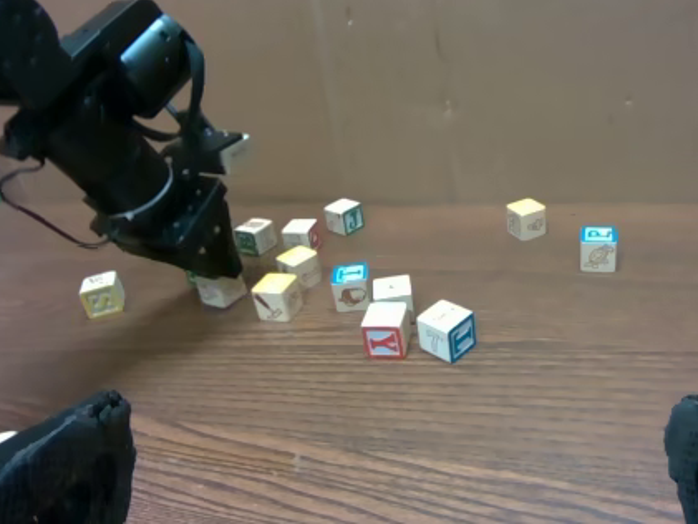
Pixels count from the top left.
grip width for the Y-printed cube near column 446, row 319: 4.1 centimeters
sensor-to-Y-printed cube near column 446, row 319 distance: 38.7 centimeters
